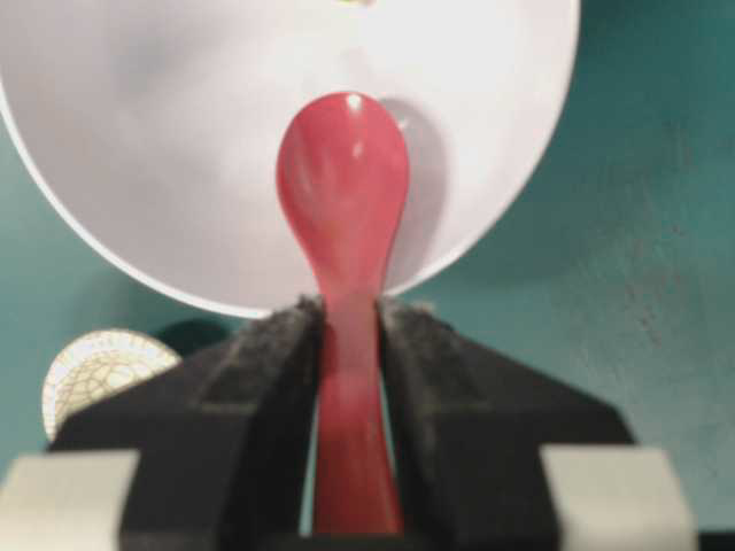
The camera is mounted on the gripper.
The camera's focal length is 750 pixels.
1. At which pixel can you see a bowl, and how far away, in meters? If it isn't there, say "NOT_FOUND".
(x=161, y=125), 0.257 meters
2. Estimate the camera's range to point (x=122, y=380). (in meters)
0.289 meters
